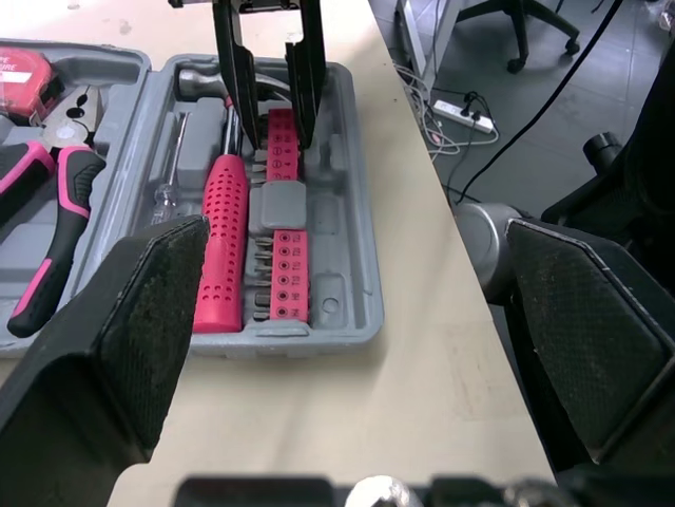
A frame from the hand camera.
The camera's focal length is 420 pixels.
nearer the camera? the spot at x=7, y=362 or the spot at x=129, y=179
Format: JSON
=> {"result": "spot at x=7, y=362"}
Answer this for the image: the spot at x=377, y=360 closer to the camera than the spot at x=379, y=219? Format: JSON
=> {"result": true}
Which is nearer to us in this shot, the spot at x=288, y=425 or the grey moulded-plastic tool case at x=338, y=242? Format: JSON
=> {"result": "spot at x=288, y=425"}
